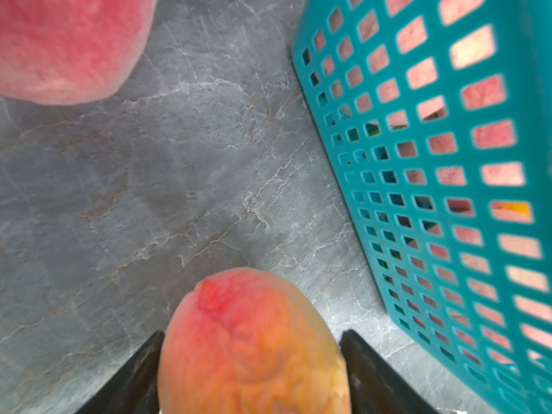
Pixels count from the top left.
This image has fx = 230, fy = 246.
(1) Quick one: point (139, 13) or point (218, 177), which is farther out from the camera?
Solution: Point (218, 177)
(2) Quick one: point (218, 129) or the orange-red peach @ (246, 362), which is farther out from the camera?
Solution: Point (218, 129)
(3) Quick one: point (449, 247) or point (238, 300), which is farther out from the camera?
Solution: Point (449, 247)
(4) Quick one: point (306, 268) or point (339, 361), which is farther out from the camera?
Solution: Point (306, 268)
